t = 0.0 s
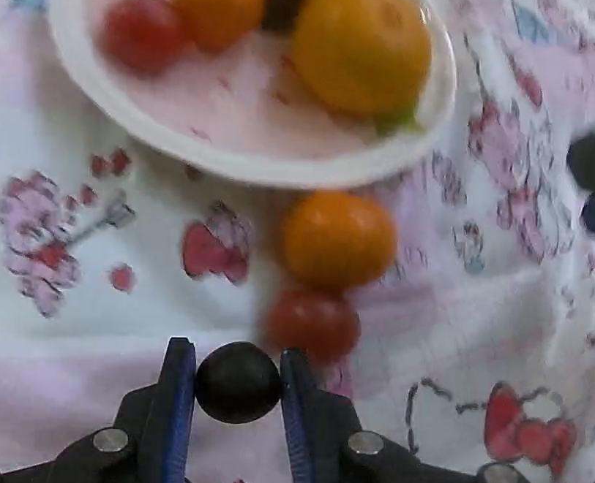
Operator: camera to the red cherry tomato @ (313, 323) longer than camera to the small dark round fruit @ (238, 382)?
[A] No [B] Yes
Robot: B
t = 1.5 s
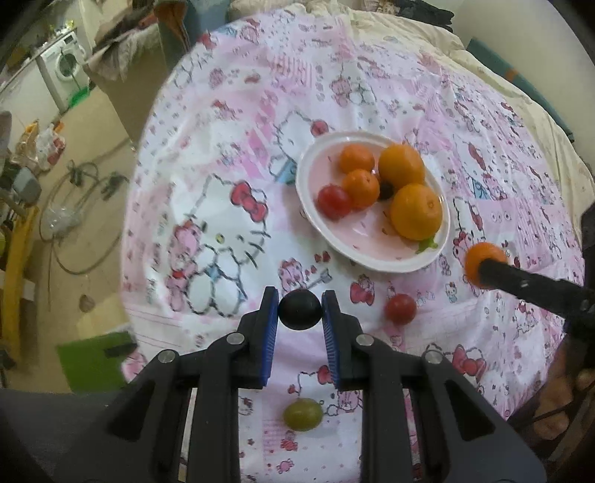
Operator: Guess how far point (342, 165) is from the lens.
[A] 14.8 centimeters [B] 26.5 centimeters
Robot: B
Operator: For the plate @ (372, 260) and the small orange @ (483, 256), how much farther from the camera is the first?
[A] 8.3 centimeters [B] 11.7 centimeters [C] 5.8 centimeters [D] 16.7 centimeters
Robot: A
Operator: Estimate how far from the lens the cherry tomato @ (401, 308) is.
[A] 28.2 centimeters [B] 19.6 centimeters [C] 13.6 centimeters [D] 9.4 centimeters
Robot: B
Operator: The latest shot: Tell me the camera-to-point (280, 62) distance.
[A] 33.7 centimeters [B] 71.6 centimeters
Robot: A
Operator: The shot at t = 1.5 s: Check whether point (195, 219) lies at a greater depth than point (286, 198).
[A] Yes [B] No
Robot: B
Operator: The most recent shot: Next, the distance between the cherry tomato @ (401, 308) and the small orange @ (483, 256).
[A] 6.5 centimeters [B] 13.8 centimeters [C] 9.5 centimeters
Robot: C
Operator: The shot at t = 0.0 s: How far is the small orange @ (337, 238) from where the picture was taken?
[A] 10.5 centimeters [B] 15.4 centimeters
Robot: B
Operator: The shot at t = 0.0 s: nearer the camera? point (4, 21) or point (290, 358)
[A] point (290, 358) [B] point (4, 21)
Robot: A
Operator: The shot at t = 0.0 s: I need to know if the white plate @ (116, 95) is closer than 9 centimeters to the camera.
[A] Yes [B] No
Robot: B
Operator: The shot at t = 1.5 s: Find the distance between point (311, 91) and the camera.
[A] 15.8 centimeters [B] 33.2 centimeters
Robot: B
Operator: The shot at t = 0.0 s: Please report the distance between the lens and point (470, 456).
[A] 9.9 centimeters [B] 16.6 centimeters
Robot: B
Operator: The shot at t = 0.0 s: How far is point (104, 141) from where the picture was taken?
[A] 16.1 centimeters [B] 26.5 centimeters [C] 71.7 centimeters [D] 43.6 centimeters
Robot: A
